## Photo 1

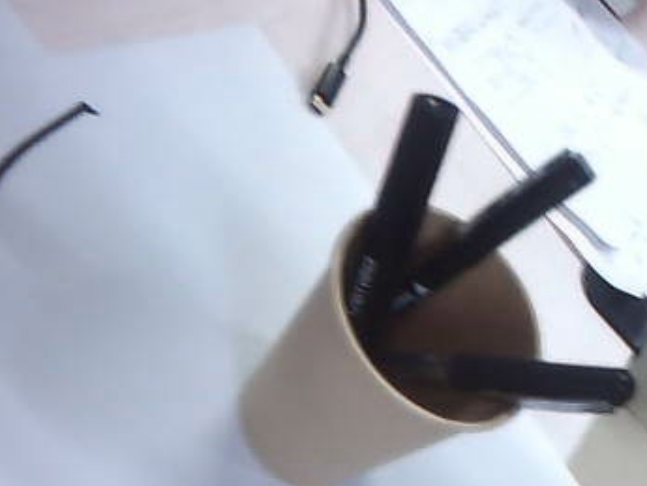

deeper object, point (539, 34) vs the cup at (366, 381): point (539, 34)
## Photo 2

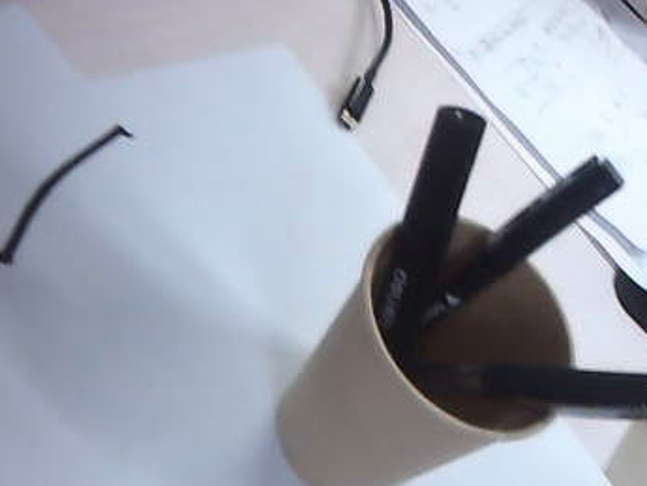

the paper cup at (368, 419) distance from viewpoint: 25.5 cm
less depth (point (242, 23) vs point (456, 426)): point (456, 426)
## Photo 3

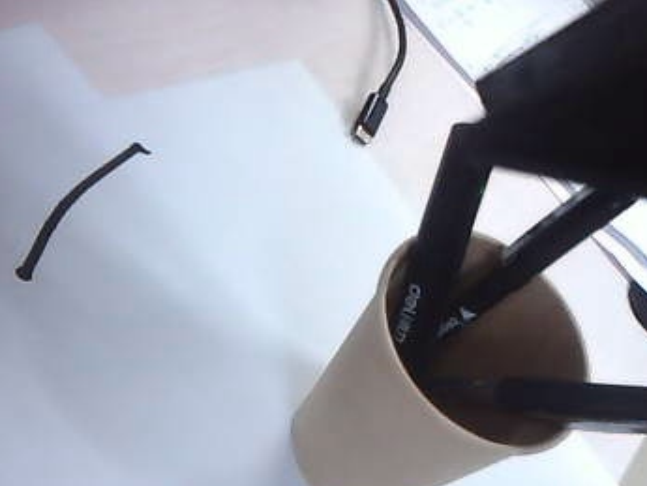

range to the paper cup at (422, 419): 23.5 cm
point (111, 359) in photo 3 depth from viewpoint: 30.1 cm
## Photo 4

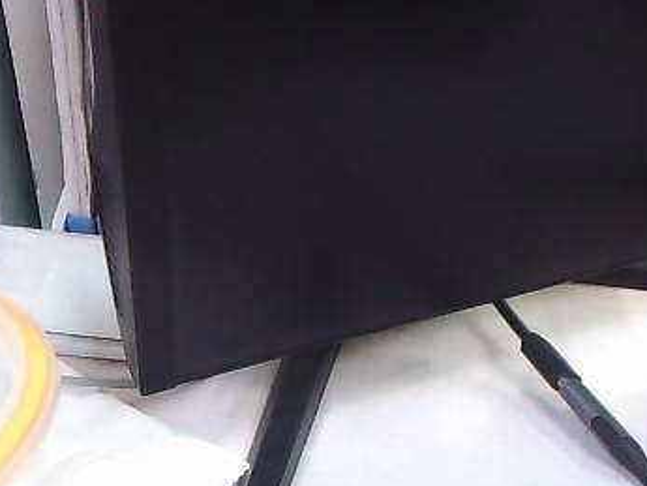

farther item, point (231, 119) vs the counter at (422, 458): the counter at (422, 458)
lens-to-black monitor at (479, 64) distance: 30.8 cm
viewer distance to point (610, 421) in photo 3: 22.5 cm
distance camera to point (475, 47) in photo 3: 49.7 cm
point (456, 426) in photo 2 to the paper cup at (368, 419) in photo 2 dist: 3.4 cm
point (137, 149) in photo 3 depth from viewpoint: 35.6 cm
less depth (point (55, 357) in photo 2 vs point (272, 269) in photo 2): point (55, 357) in photo 2
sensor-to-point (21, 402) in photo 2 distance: 27.9 cm
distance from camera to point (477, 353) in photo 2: 28.1 cm
